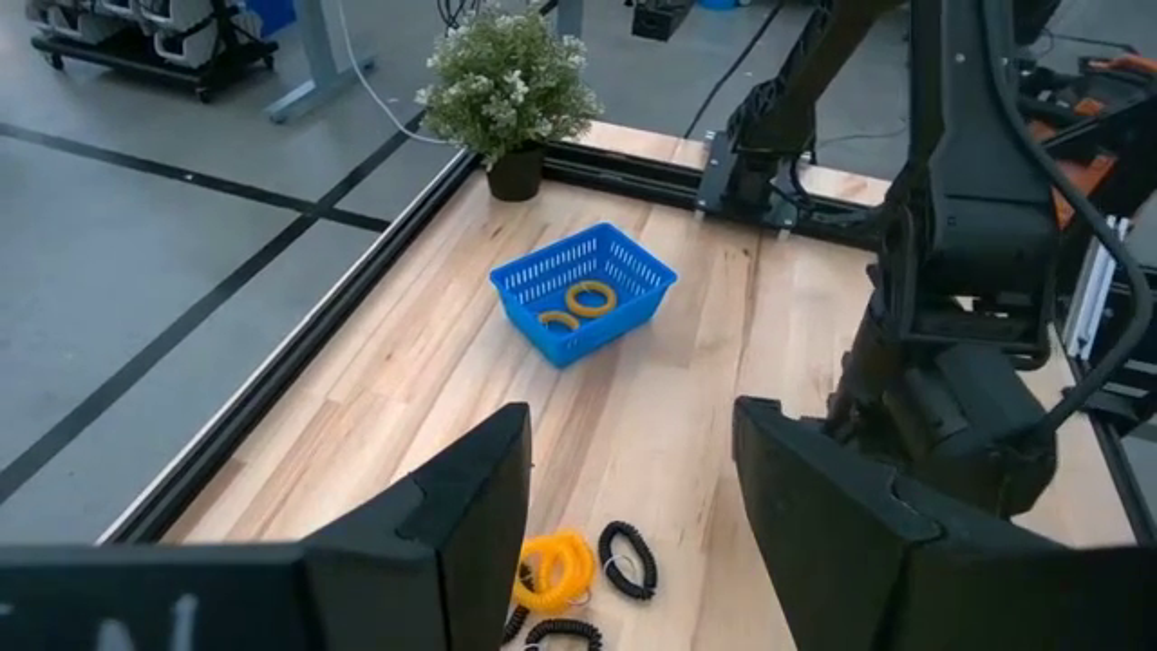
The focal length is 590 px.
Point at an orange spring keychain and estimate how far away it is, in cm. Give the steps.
Position in the image: (564, 552)
Edges: (546, 612), (564, 532)
Size in the image = sqrt((564 - 546)**2 + (612 - 532)**2) = 82 px
Real size ~ 5.7 cm
Depth = focal length * real size / size in the image = 590 * 5.7 / 82 = 41.0 cm
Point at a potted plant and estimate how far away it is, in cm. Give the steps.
Position in the image: (508, 100)
Edges: (438, 41), (563, 139)
Size in the image = sqrt((563 - 438)**2 + (139 - 41)**2) = 159 px
Real size ~ 17.1 cm
Depth = focal length * real size / size in the image = 590 * 17.1 / 159 = 63.5 cm
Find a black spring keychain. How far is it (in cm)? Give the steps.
Position in the image: (637, 590)
Edges: (605, 528), (651, 597)
Size in the image = sqrt((651 - 605)**2 + (597 - 528)**2) = 83 px
Real size ~ 5.9 cm
Depth = focal length * real size / size in the image = 590 * 5.9 / 83 = 41.9 cm
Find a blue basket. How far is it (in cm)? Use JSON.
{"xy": [597, 254], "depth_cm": 64.4}
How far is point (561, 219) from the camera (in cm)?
73.1
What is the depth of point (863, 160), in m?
2.648
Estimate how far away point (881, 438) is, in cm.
36.5
